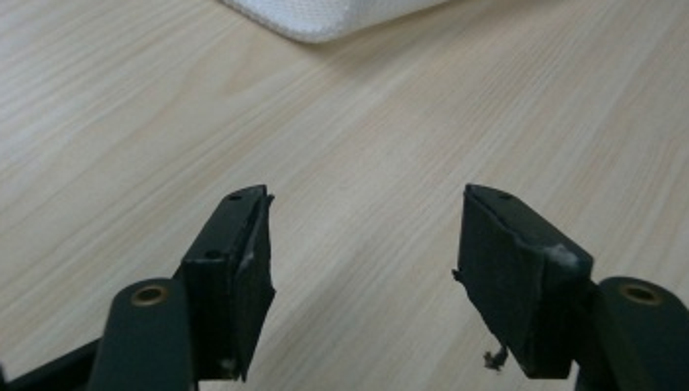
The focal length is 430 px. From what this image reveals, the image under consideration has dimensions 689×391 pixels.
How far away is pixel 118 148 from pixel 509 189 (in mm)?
158

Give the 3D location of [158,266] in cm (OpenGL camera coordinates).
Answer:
(-6.4, -2.4, -14.4)

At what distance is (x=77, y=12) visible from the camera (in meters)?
0.21

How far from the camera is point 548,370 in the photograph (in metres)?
0.08

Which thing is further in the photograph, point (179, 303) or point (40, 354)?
point (40, 354)

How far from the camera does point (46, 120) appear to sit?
6.77 inches

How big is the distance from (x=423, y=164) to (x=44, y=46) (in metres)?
0.18

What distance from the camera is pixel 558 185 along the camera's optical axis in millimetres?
176

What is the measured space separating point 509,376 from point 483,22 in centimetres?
17.8

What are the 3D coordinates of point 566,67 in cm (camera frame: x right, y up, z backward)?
(11.1, 6.4, -21.5)

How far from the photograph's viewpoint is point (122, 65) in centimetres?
19.1

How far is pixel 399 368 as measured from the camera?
13.5cm

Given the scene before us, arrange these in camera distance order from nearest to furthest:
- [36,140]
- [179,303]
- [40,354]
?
1. [179,303]
2. [40,354]
3. [36,140]

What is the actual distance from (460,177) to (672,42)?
0.16 meters

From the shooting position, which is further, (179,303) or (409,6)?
(409,6)

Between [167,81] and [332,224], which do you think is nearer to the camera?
[332,224]

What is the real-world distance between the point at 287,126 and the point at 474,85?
0.09 metres

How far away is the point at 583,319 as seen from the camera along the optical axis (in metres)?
0.07

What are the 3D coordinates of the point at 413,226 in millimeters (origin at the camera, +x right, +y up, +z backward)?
(26, -12, -161)

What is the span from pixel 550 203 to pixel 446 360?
7.8cm

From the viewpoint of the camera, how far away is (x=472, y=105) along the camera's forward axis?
0.642 feet

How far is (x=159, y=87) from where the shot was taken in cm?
18.6

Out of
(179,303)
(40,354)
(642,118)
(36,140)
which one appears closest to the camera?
(179,303)
